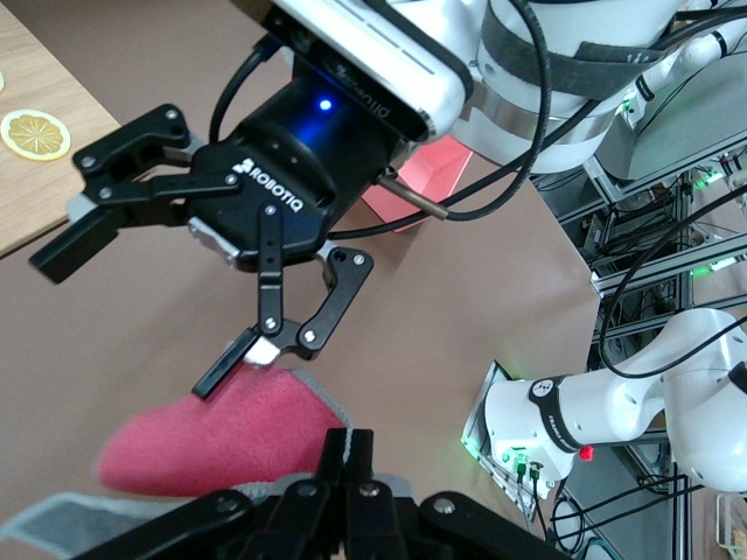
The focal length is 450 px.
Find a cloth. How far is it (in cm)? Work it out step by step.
Pixel: (222, 439)
Opposite edges: (99, 455), (333, 408)
Span in pixels = sqrt((333 - 99)^2 + (455 - 408)^2) = 239 px
Physical span: about 9.9 cm
Depth = focal length * physical span / span in pixels = 450 * 9.9 / 239 = 18.6 cm
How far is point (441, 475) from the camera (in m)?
0.715
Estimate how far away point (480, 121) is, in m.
0.252
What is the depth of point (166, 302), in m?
0.524
